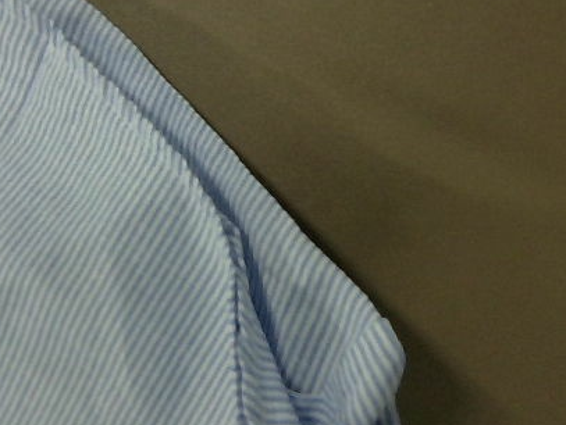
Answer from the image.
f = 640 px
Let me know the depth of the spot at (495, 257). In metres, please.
Depth: 0.174 m.
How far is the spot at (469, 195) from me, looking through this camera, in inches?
It's about 6.8 in away.
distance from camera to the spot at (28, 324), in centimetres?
Depth: 18.7 cm.
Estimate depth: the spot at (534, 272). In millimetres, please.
Depth: 172 mm.
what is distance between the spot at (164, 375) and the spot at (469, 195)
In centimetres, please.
It comes to 9.7 cm.
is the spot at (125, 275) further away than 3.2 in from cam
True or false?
true
